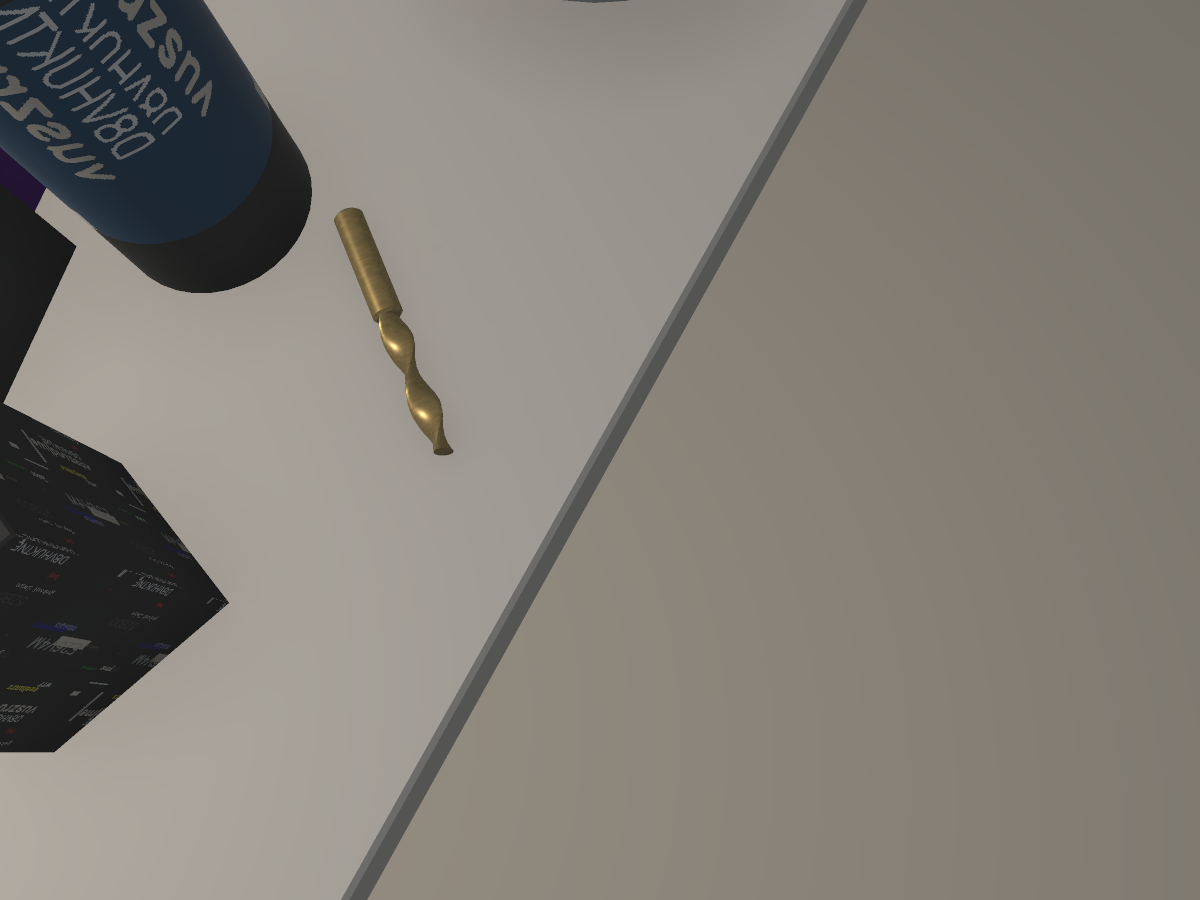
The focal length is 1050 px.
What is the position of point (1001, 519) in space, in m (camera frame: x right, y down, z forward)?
(0.386, 0.067, 1.007)

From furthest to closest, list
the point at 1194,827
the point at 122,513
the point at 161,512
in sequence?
the point at 1194,827, the point at 161,512, the point at 122,513

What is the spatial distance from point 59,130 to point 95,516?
4.27 inches

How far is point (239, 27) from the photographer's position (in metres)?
0.423

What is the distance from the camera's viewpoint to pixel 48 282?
39.2 cm

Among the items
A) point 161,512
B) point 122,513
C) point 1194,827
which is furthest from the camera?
point 1194,827

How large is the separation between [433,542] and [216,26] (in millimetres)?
177

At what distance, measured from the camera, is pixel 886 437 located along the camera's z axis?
3.405ft

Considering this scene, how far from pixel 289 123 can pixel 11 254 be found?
4.39 inches

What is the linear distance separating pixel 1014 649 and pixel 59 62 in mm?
923

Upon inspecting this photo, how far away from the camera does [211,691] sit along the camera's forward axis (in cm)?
35.0

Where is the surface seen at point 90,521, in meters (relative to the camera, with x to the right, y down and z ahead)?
(-0.144, 0.020, 0.296)

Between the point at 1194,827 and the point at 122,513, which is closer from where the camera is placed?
the point at 122,513

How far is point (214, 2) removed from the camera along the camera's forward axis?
428 mm

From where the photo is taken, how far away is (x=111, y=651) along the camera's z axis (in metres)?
0.322

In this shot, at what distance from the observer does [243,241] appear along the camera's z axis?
369 millimetres

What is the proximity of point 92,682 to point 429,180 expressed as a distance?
0.210 meters

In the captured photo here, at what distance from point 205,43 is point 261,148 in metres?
0.046

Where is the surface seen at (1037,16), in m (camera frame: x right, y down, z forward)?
(0.482, -0.478, 1.155)

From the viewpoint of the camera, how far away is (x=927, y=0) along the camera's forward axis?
46.12 inches

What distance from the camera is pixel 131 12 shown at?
275mm

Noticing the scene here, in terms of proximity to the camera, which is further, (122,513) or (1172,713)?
(1172,713)

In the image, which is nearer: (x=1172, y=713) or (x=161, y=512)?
(x=161, y=512)
